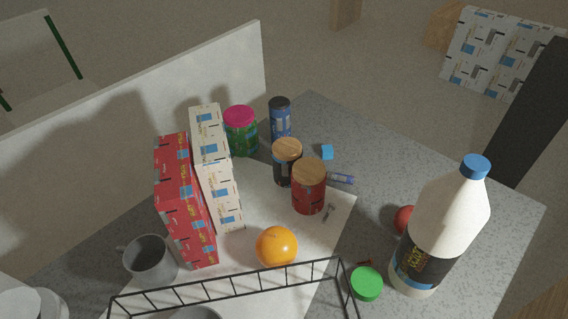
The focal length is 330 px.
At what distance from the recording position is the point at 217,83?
3.427ft

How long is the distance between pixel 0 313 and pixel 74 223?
19.45 inches

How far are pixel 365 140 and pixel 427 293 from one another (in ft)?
1.356

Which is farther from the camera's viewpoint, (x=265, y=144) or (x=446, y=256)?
(x=265, y=144)

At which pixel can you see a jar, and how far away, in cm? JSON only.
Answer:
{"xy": [308, 185], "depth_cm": 64.2}

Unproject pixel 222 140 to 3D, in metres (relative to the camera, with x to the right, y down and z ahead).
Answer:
(-0.106, -0.032, 0.569)

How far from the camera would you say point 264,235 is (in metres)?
0.607

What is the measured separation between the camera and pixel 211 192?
23.14 inches

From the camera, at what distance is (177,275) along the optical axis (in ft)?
2.076

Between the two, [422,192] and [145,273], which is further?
[145,273]

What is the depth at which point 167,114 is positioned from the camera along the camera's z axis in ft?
3.158

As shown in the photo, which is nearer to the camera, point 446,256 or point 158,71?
point 446,256

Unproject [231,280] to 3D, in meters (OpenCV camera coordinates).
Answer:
(-0.088, 0.200, 0.546)

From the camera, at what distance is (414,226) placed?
482 millimetres

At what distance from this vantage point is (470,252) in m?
0.646

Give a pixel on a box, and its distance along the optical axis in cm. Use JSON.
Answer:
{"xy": [215, 168], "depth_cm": 54.7}

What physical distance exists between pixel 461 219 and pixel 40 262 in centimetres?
102.6

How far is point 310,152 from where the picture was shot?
0.849 m

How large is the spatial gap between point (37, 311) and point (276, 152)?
1.581 feet

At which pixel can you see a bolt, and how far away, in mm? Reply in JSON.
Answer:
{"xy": [330, 208], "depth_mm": 711}
